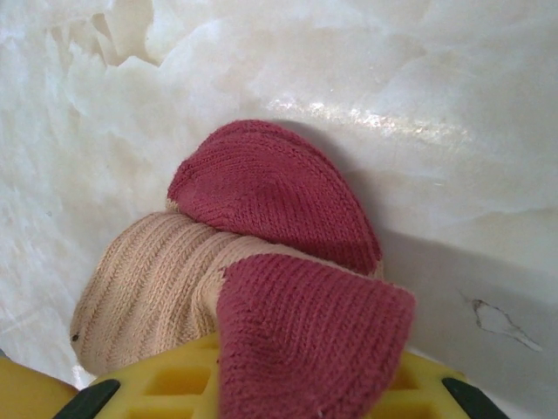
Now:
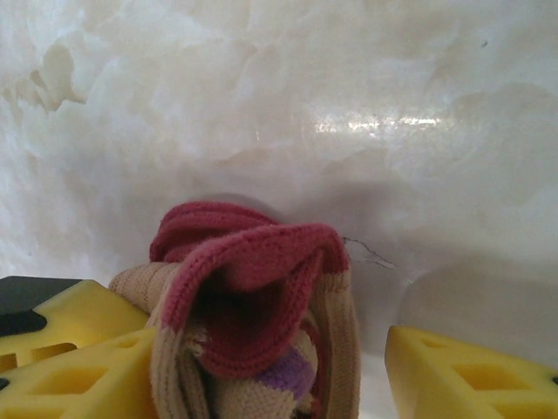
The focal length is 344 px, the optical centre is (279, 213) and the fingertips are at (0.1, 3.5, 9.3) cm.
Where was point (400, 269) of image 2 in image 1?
[551, 355]
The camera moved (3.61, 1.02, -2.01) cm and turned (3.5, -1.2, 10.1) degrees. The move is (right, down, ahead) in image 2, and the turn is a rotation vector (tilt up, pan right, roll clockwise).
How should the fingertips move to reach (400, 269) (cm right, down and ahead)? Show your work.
Same point in image 1: (551, 355)
Lens distortion: small
Without the rotation = (551, 355) rotated by (-3.5, 1.2, -10.1) degrees = (593, 330)
Parallax in x = 593 − 400 = 193 px
Pixels from centre = 593 − 279 = 314 px
Depth = (focal length × move right − pixels from centre × move ahead) ÷ parallax = (344 × 3.61 − 314 × (-2.01)) ÷ 193 = (1241.84 − (-631.14)) ÷ 193 = 1872.98 ÷ 193 = 9.7 cm
Right of the camera = (x − centre x) × depth ÷ focal length = (400 − 279) × 9.7 ÷ 344 = 3.4 cm
Down from the camera = (y − centre y) × depth ÷ focal length = (269 − 213) × 9.7 ÷ 344 = 1.6 cm
Offset = (right, down, depth) − fingertips = (3.4, 1.6, 9.7) − (0.1, 3.5, 9.3) = (3.3, -1.9, 0.4) cm
Between the fingers? maybe
